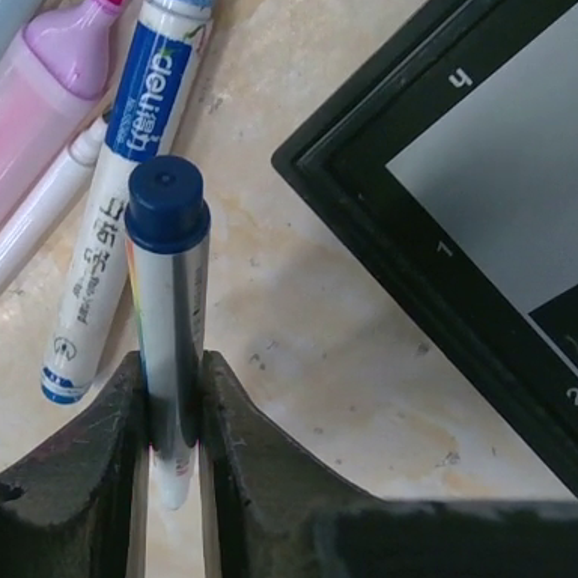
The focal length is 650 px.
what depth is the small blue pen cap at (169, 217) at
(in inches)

About 3.3 inches from the camera.

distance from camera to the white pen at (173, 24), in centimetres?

12.7 centimetres from the camera.

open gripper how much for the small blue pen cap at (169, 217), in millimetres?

About 10 millimetres, judging by the image.

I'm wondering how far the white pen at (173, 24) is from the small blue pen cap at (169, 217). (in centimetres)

roughly 5.9 centimetres

